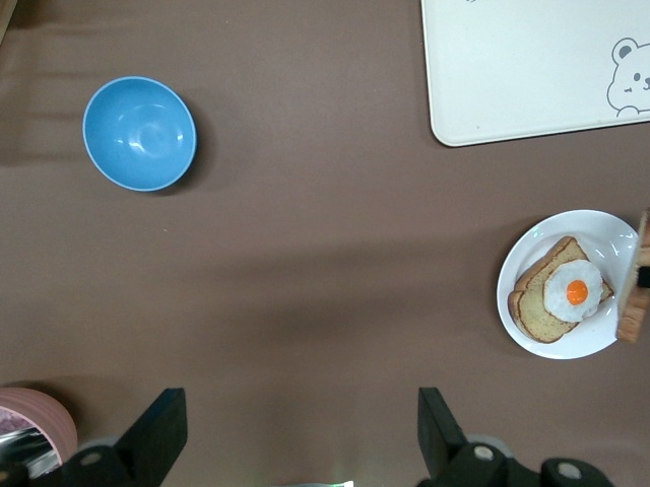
> What's the camera depth reading for point x=104, y=277? Reply in plain English.
About 56.0 centimeters.
> Please tell me the depth of point x=80, y=370 as seen from the camera. Reply in plain English.
Close to 58.7 centimeters.
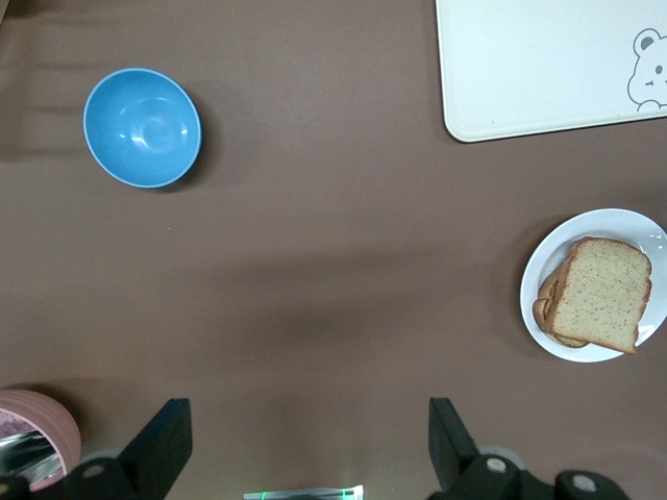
> What's the camera depth reading for point x=342, y=248? Reply in plain English.
About 55.9 centimeters.
> Please tell me the depth of point x=141, y=408 as seen from the camera. Reply in plain English.
Close to 60.3 centimeters.
